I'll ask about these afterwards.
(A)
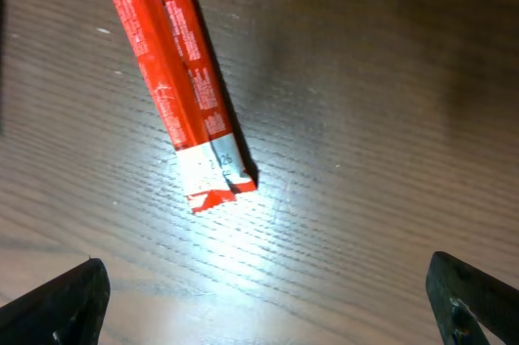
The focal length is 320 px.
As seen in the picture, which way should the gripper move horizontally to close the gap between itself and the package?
left

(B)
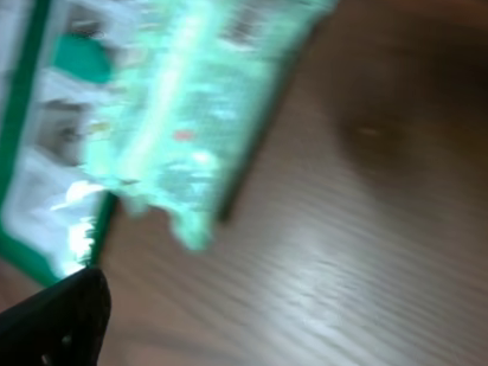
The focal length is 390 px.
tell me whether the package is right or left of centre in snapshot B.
left

